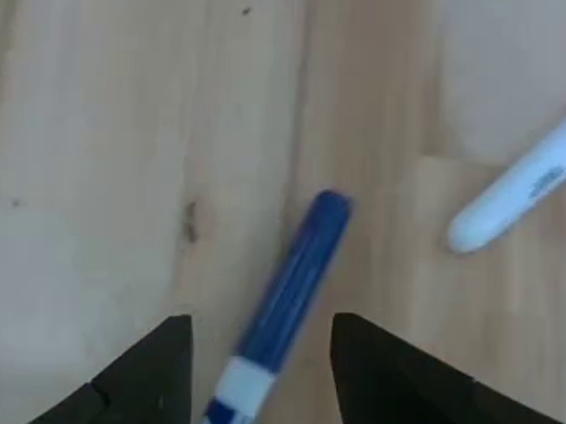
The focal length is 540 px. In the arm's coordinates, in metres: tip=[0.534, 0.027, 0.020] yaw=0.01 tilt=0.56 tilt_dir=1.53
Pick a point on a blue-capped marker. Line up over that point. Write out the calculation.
Blue-capped marker: pixel (285, 290)
Spot straight below the gripper: (262, 344)
Error right in the image ≈ 0.006 m
Error up in the image ≈ 0.013 m
Image right, in the arm's axes = (cos(yaw), sin(yaw)) = (cos(0.01), sin(0.01)) = (1.000, 0.010)
Image up, in the arm's axes = (-sin(yaw), cos(yaw)) = (-0.010, 1.000)
Move = error right × image right + error up × image up = 0.006 × (1.000, 0.010) + 0.013 × (-0.010, 1.000) = (0.006, 0.013) m
New position = tip + move = (0.534, 0.027) + (0.006, 0.013) = (0.540, 0.040) m
Length of the move = √(0.006² + 0.013²) = 0.014 m
Lined up to begin with (within 0.02 m)? 0.014 < 0.02, so yes
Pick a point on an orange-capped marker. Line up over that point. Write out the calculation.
Orange-capped marker: pixel (563, 147)
Spot straight below the gripper: (262, 344)
Error right in the image ≈ 0.077 m
Error up in the image ≈ 0.049 m
Image right, in the arm's axes = (cos(yaw), sin(yaw)) = (cos(0.01), sin(0.01)) = (1.000, 0.010)
Image up, in the arm's axes = (-sin(yaw), cos(yaw)) = (-0.010, 1.000)
Move = error right × image right + error up × image up = 0.077 × (1.000, 0.010) + 0.049 × (-0.010, 1.000) = (0.077, 0.050) m
New position = tip + move = (0.534, 0.027) + (0.077, 0.050) = (0.611, 0.077) m
Length of the move = √(0.077² + 0.050²) = 0.092 m
Lined up to begin with (within 0.02 m)? 0.092 ≥ 0.02, so no
